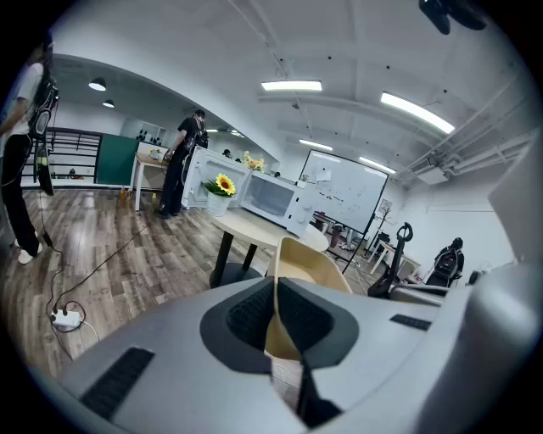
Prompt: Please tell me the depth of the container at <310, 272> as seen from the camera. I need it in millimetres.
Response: 193 millimetres

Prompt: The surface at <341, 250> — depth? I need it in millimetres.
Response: 3240 millimetres

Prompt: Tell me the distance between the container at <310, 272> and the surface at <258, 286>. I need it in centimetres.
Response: 13.0 centimetres

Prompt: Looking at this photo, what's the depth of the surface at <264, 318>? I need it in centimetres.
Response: 8.9 centimetres

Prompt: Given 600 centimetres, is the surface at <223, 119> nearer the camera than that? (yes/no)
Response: yes

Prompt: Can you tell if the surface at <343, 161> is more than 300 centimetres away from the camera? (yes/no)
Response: no

